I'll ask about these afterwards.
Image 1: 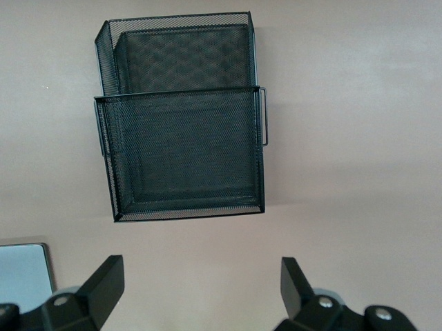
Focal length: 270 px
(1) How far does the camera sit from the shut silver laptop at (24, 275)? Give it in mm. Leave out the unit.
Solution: 607
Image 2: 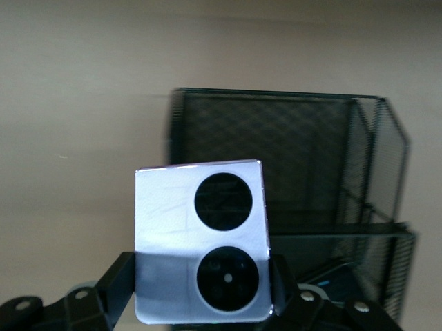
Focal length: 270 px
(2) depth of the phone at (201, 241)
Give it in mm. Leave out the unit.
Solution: 150
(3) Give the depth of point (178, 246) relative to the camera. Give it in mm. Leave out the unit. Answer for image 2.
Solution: 150
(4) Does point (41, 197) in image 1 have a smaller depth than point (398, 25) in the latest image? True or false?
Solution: False
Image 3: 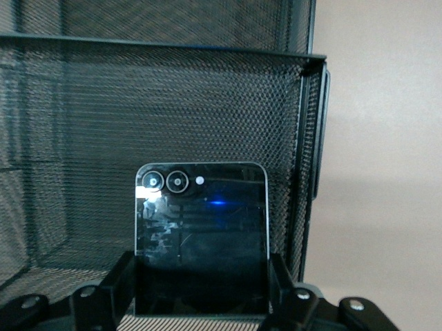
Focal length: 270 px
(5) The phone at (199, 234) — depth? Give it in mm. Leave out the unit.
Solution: 153
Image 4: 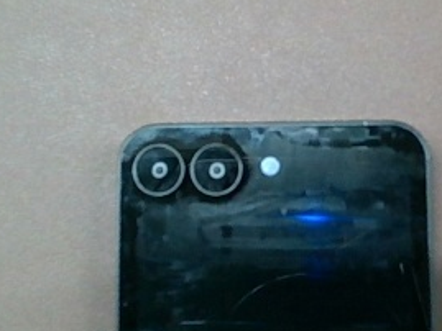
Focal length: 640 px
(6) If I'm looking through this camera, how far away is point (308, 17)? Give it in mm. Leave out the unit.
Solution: 162
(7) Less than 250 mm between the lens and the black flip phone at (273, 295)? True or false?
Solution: True
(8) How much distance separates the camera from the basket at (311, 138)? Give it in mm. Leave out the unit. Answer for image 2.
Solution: 385
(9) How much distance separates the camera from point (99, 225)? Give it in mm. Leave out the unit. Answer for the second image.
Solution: 398
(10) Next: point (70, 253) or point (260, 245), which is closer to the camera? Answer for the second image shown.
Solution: point (260, 245)
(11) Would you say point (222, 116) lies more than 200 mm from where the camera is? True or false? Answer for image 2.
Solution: True
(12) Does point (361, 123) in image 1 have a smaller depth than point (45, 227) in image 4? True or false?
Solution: False
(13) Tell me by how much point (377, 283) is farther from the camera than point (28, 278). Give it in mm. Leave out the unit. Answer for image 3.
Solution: 96
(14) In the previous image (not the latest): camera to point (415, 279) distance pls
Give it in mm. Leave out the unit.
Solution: 340
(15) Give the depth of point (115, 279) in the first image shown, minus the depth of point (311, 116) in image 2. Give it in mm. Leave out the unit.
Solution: -240
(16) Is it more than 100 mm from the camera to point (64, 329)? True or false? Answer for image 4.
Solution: True
